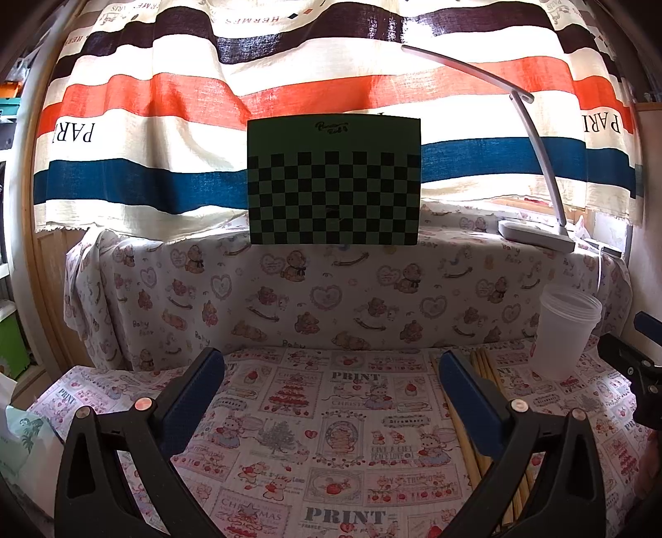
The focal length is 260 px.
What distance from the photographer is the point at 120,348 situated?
1.107ft

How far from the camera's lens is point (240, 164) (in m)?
0.29

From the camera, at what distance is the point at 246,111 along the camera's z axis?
0.884 feet

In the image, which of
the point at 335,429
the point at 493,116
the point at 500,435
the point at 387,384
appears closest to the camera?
the point at 500,435

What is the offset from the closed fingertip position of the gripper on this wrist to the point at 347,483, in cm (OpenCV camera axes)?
(1.3, 11.7, 1.0)

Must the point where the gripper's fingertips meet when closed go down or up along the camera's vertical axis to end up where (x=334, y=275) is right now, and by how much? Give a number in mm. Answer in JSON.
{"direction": "up", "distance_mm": 36}

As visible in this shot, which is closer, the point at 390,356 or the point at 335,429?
the point at 335,429

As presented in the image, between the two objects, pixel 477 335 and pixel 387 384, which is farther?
pixel 477 335

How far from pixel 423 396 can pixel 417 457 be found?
79mm

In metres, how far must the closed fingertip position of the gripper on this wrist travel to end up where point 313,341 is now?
0.19

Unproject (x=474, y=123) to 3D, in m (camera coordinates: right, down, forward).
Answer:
(0.235, -0.248, 0.307)

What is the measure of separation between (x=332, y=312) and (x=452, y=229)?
0.23m

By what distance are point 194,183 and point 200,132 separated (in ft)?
0.22

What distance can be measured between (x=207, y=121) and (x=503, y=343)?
1.668 feet

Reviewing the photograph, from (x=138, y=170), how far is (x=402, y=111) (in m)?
0.41

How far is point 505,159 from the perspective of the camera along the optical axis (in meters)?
0.32

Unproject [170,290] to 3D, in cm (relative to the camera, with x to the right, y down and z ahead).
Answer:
(-22.1, 2.0, 30.3)

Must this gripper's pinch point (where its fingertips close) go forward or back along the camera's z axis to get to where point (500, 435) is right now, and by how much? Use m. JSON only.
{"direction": "back", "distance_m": 0.079}

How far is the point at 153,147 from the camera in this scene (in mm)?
257

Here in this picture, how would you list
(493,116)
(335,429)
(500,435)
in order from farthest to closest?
(493,116) > (335,429) > (500,435)

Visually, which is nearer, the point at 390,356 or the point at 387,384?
the point at 387,384

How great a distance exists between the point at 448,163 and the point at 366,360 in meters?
0.32

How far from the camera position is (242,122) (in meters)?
0.27

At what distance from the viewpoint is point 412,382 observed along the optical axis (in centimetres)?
25.4

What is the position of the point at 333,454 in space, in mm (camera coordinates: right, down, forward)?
(3, 144, 170)

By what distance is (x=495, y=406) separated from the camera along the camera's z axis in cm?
6.0

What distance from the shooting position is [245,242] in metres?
0.28
